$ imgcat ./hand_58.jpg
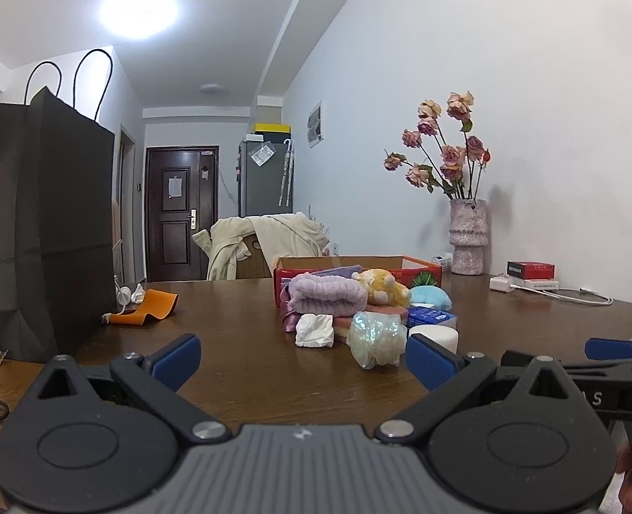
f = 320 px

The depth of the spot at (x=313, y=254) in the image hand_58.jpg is 1.429 meters.
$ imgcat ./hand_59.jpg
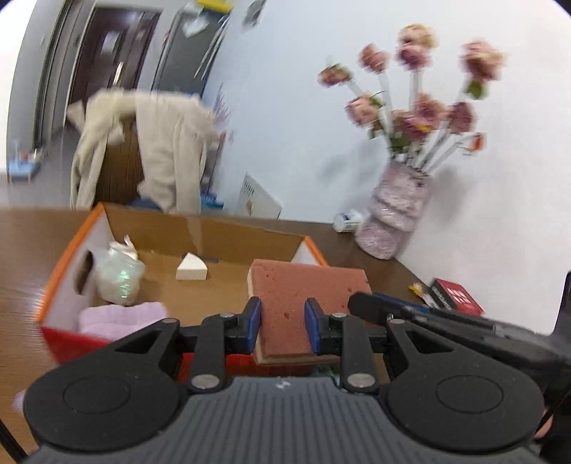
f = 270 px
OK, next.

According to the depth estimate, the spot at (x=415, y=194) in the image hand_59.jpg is 0.548 meters from the camera.
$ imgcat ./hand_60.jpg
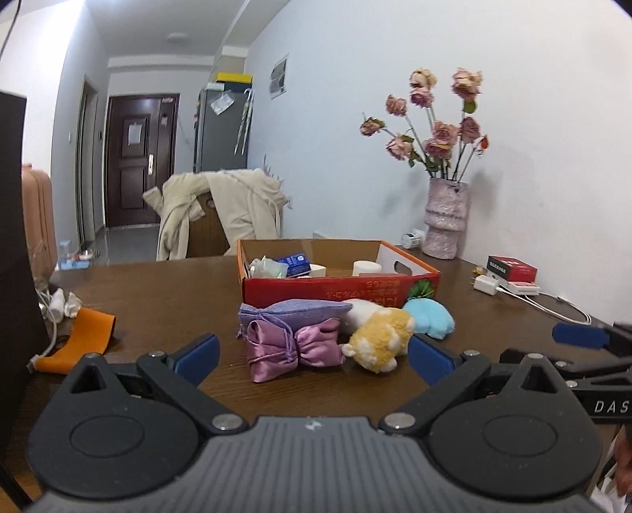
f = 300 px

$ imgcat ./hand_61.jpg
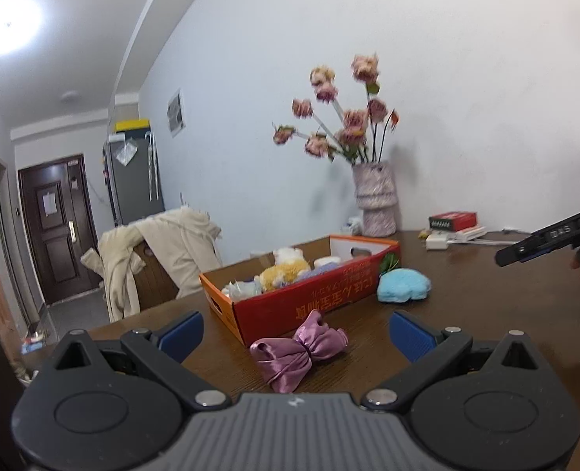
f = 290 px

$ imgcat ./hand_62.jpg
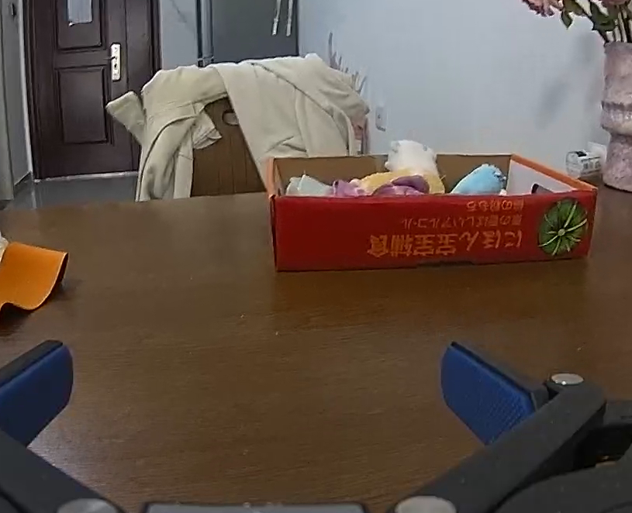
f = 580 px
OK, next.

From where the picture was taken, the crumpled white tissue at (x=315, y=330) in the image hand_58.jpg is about 0.389 meters away.
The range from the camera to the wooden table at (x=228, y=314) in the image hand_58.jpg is 0.524 meters.
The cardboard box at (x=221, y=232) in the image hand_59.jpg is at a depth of 0.392 meters.
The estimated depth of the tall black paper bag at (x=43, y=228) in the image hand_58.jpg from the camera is 0.255 meters.
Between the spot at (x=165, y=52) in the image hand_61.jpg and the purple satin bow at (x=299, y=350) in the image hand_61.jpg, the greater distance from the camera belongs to the spot at (x=165, y=52) in the image hand_61.jpg.
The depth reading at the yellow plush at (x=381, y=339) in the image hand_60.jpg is 0.302 meters.
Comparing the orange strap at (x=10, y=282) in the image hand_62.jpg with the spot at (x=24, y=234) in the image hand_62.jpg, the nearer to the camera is the orange strap at (x=10, y=282) in the image hand_62.jpg.
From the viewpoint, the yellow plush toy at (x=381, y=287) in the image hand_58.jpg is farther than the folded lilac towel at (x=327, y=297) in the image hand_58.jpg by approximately 0.062 meters.
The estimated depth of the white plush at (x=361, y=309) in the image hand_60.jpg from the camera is 0.375 meters.
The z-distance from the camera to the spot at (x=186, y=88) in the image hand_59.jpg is 2.332 meters.
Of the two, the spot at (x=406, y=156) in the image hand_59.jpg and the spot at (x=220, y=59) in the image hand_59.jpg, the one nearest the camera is the spot at (x=406, y=156) in the image hand_59.jpg.
